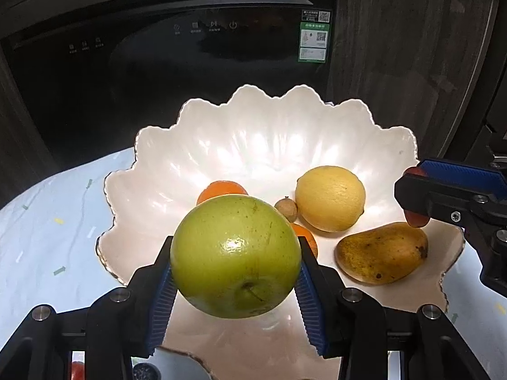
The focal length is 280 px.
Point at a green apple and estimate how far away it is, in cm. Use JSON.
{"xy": [234, 251], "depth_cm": 8.1}
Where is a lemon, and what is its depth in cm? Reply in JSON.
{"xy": [329, 196], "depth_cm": 20.5}
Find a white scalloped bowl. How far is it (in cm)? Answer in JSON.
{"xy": [257, 141], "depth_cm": 29.6}
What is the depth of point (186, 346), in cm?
13.5
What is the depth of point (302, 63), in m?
0.397
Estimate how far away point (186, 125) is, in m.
0.272
